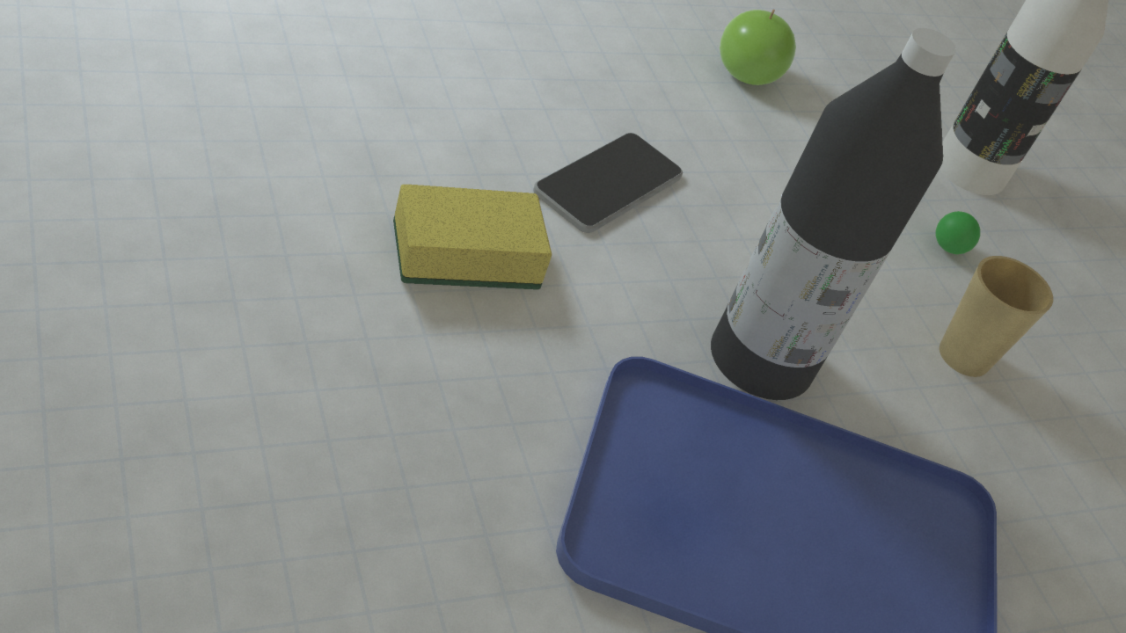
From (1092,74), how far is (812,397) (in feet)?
2.405

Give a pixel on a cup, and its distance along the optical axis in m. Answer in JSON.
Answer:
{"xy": [991, 318], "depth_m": 1.044}

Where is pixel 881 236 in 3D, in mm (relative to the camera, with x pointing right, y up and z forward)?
(221, 56, 898)

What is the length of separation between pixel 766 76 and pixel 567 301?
39.3 centimetres

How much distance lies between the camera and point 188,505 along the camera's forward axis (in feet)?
2.701

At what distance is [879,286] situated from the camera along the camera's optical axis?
1150mm

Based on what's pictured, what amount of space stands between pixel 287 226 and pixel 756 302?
368 mm

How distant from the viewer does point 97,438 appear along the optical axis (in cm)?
84.0

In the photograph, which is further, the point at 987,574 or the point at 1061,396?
the point at 1061,396

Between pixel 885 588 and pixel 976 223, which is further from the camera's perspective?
pixel 976 223

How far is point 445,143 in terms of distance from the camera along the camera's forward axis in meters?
1.134

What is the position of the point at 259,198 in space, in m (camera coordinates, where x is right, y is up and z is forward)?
(-0.241, 0.094, 1.029)

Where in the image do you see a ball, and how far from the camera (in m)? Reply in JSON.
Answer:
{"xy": [958, 232], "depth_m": 1.182}

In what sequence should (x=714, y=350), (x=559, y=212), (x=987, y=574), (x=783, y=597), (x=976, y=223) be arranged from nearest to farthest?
(x=783, y=597) < (x=987, y=574) < (x=714, y=350) < (x=559, y=212) < (x=976, y=223)

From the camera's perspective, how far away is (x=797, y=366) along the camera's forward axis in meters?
0.992

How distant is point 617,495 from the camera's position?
0.912 m

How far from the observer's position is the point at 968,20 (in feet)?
5.033

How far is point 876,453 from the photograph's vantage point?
3.292 ft

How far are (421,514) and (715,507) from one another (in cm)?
21.2
